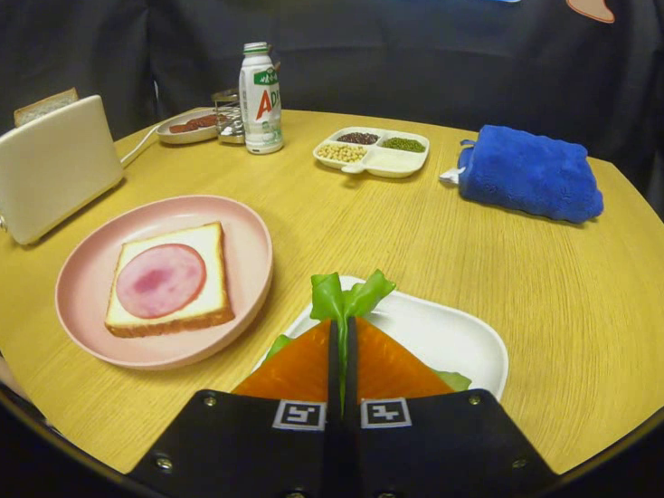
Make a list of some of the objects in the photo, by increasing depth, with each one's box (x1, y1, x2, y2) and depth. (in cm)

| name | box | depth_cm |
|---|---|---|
| white divided plate | [285, 275, 509, 400] | 17.1 |
| bread slice | [105, 222, 234, 338] | 17.5 |
| pink ham slice | [116, 244, 206, 319] | 18.8 |
| blue towel | [459, 125, 603, 224] | 29.4 |
| white divided plate | [313, 127, 430, 178] | 39.7 |
| white bottle | [239, 42, 283, 154] | 40.1 |

